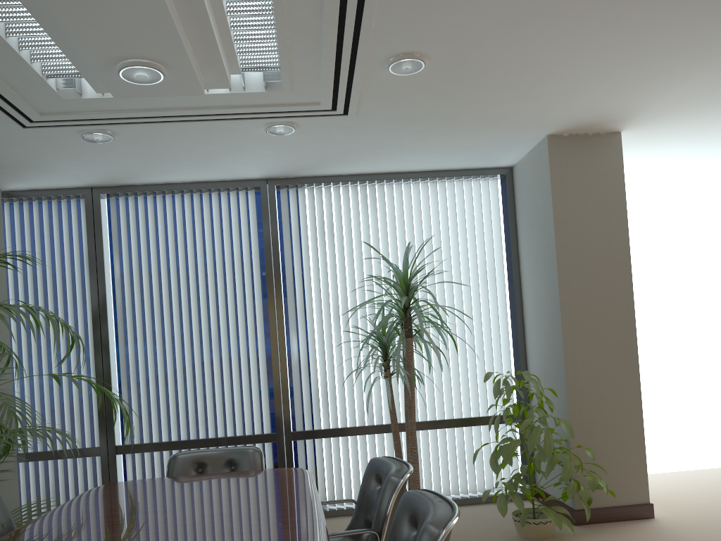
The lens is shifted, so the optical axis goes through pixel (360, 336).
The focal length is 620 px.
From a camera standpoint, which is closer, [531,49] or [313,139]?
[531,49]

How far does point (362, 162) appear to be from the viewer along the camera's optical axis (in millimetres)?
5239

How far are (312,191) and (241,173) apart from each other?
26.3 inches

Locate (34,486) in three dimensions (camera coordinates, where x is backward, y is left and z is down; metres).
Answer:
(-5.40, 2.83, 1.30)

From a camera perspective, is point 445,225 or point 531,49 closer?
point 531,49

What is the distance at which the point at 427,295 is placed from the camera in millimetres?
5696

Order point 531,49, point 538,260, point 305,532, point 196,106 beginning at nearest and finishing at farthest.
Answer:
1. point 305,532
2. point 531,49
3. point 196,106
4. point 538,260

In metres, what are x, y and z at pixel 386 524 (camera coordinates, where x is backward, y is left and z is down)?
(-2.96, -0.13, 0.90)

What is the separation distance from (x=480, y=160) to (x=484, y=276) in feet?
3.40

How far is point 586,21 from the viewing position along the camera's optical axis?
10.3 feet

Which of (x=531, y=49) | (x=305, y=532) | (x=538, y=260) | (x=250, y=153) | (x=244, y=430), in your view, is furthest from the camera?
(x=244, y=430)

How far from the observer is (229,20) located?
299 cm

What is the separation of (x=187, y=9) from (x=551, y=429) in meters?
3.68

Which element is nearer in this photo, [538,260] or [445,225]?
[538,260]

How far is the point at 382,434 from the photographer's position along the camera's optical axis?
5642 millimetres

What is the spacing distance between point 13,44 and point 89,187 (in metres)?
2.51

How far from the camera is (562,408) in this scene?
194 inches

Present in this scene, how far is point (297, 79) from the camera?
11.7ft

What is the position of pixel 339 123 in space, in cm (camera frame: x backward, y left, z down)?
(-430, 14, -148)

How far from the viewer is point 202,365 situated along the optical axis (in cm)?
559

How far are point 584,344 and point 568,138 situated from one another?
5.30ft

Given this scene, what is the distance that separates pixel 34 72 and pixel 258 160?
1.97m

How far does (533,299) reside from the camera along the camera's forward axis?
539 centimetres
